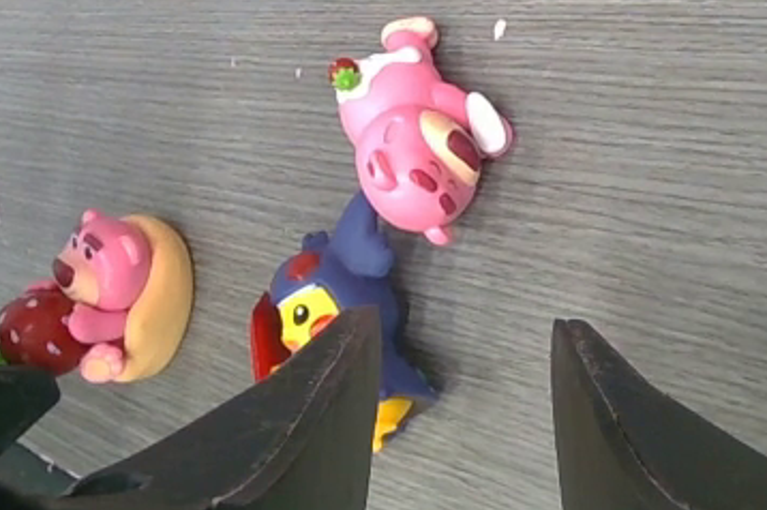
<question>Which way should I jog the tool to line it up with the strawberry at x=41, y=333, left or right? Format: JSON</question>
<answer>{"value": "left"}</answer>
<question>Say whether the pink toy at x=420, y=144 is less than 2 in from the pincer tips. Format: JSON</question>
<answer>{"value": false}</answer>
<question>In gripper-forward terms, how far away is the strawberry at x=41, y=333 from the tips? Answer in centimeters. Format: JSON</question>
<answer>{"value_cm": 7.3}</answer>
